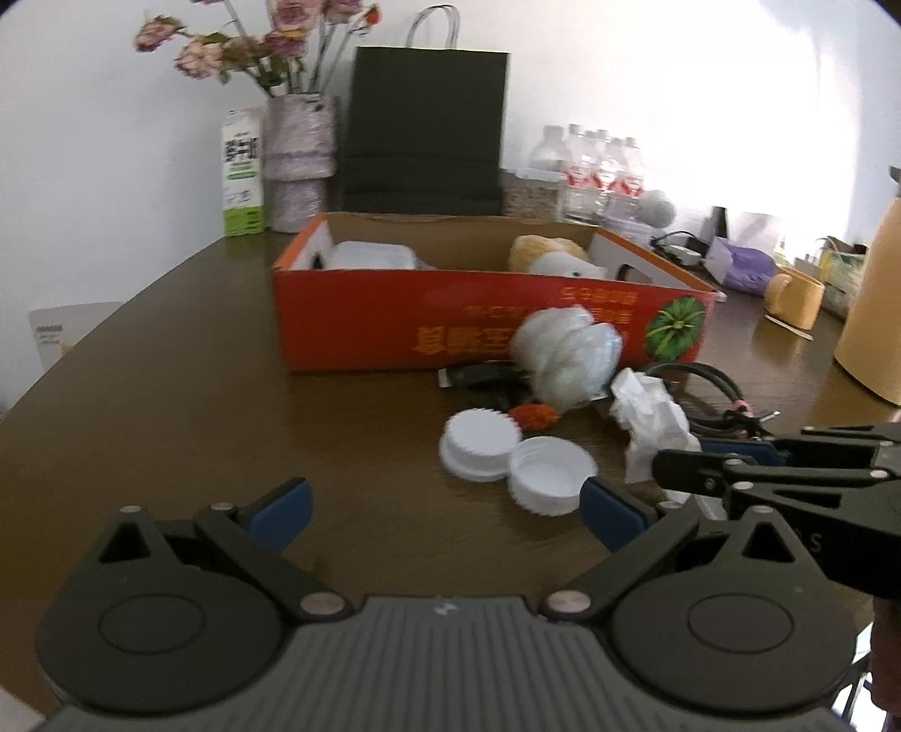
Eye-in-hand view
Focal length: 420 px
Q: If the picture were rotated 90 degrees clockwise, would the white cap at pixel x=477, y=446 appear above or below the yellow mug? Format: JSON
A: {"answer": "above"}
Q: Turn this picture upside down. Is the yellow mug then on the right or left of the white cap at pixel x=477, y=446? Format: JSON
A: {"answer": "left"}
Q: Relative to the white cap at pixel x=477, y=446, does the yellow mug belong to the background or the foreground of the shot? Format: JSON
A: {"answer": "the background"}
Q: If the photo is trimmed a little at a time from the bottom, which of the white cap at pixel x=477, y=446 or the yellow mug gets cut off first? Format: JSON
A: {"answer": "the white cap"}
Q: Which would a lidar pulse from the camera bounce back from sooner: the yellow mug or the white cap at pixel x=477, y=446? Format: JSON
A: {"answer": "the white cap"}
